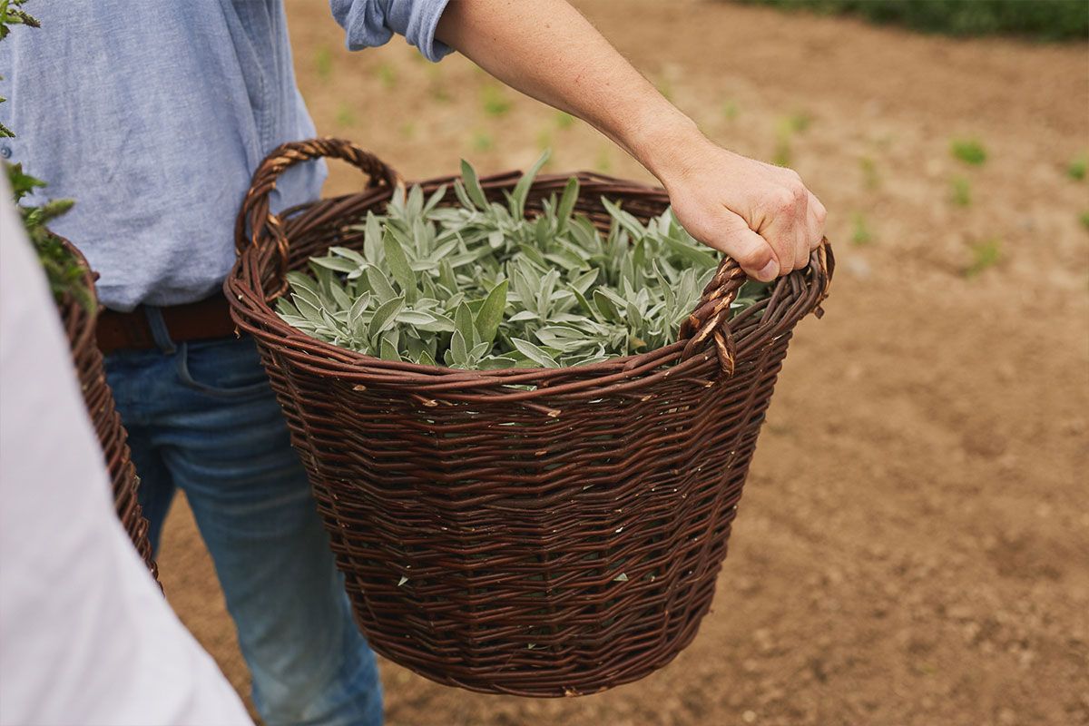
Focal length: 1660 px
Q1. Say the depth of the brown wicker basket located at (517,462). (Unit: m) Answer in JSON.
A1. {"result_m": 1.230}

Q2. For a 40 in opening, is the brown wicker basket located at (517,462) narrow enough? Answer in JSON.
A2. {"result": true}

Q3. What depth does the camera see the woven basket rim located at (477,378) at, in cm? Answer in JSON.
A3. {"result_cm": 119.3}

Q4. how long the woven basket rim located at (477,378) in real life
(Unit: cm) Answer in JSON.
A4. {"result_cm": 43.4}

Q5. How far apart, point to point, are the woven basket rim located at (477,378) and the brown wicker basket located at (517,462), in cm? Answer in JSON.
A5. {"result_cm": 7.7}

